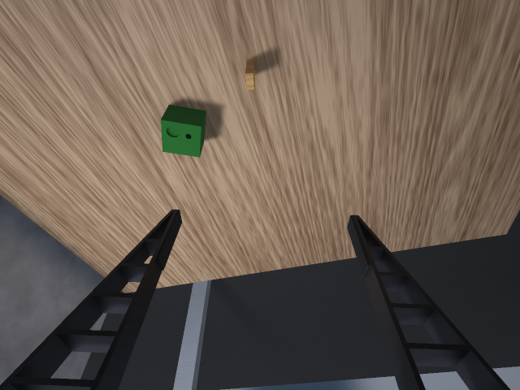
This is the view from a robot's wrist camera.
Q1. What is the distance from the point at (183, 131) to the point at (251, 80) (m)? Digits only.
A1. 0.13

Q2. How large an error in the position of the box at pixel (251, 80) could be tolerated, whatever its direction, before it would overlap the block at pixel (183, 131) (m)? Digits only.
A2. 0.09

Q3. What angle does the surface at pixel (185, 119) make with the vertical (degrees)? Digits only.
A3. 0

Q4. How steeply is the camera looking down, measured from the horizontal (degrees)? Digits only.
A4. 47

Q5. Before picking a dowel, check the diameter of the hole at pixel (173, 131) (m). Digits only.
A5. 0.02

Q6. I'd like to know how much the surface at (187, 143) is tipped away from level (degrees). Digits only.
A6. 0

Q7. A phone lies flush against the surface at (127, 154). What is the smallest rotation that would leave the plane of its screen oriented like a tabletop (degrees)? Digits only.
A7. 0

